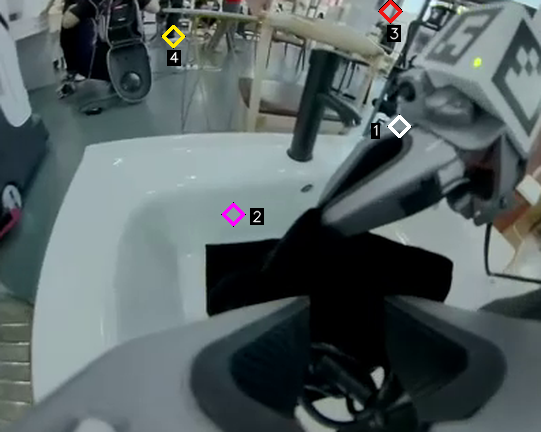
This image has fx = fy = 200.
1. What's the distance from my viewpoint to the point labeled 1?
approximately 13.2 cm
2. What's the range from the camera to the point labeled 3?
approximately 294.9 cm
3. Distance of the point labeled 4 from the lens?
approximately 313.2 cm
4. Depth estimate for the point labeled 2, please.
approximately 33.3 cm
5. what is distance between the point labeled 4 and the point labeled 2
approximately 469.8 cm
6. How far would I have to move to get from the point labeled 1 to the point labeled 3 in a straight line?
approximately 604.3 cm
